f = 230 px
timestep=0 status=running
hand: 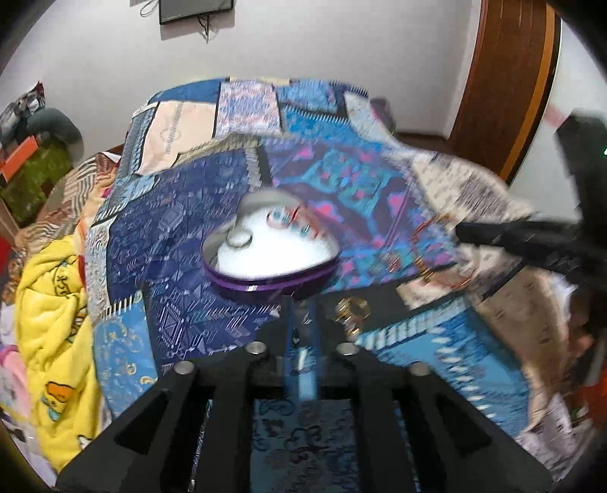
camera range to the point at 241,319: 15.3 centimetres
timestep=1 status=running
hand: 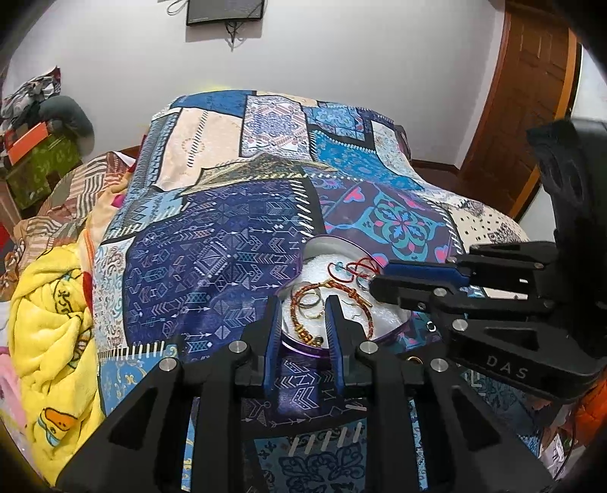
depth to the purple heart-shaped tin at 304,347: 12.9 centimetres
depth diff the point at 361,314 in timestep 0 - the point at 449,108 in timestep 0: -140.8 centimetres
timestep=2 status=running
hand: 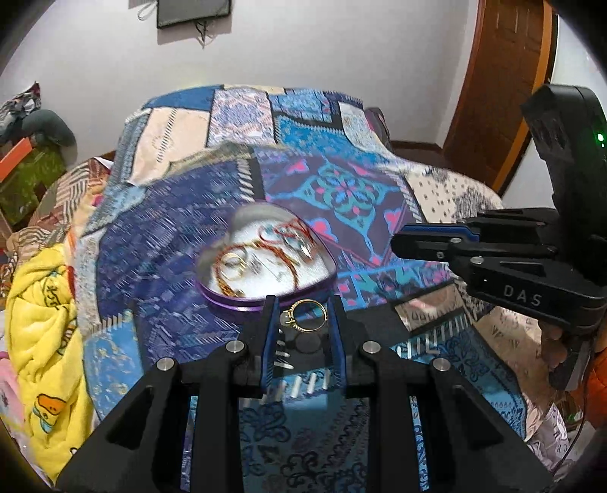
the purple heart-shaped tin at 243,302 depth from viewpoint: 13.9 centimetres
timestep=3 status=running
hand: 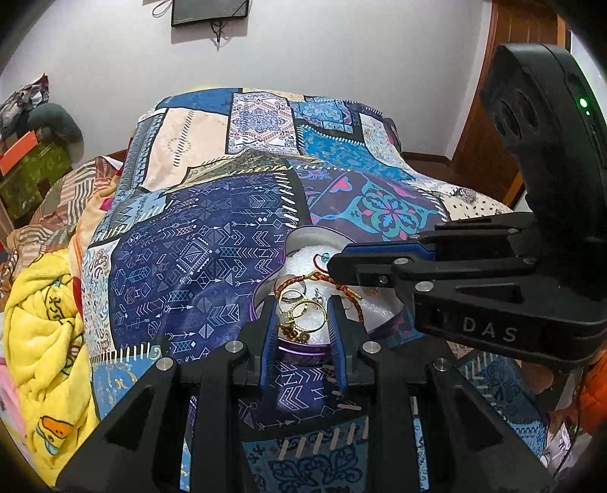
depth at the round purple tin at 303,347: 12.0 centimetres
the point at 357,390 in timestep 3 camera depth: 6.5 centimetres
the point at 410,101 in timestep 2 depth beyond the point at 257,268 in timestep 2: 130.0 centimetres
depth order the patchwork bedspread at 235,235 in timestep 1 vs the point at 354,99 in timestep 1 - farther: the point at 354,99 in timestep 1
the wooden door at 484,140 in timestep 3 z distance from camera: 137.8 centimetres
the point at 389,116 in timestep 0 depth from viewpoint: 133.0 centimetres
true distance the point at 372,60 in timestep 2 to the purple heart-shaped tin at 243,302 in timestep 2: 169.4 centimetres
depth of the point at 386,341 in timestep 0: 15.2 centimetres
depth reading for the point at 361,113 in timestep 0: 65.6 centimetres
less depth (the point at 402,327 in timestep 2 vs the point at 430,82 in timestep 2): the point at 402,327 in timestep 2
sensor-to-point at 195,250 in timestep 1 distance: 19.1 centimetres
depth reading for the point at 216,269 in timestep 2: 15.8 centimetres
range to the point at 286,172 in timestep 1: 28.9 centimetres
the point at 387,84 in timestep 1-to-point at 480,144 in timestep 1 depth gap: 26.9 centimetres
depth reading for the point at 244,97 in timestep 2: 57.6 centimetres
